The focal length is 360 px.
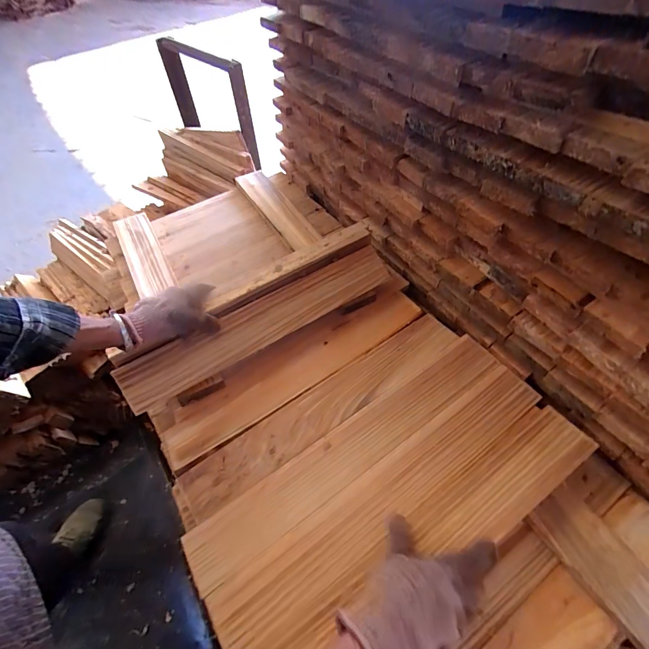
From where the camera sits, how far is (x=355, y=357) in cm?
59.9

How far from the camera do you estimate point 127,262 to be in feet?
2.489

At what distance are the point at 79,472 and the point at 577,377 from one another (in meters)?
1.302

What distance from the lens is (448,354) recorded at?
0.592 m

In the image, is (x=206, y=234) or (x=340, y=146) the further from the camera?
(x=206, y=234)

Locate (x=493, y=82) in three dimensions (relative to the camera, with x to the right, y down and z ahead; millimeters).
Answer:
(191, -274, 409)

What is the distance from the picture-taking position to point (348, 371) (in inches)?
22.89

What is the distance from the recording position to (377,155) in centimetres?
61.1

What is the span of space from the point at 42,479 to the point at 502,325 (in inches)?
52.57

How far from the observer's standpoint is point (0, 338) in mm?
351

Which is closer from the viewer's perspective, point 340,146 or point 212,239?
point 340,146

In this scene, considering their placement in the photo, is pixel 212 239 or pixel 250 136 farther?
pixel 250 136

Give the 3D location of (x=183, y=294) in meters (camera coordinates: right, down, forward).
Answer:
(-0.200, -0.042, 0.515)

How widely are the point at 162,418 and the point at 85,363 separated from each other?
0.580 meters

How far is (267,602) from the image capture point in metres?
0.408

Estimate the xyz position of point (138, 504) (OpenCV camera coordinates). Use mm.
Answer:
(-522, 507, 1015)

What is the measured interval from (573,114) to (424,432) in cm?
41.5

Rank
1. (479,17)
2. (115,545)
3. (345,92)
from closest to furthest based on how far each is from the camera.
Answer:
(479,17), (345,92), (115,545)

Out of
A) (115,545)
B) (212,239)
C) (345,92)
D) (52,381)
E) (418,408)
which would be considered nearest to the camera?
(418,408)

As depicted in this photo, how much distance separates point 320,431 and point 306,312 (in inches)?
7.70

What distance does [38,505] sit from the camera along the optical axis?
1.036 meters

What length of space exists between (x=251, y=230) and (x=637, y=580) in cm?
82.0

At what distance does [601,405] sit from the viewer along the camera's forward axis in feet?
1.533
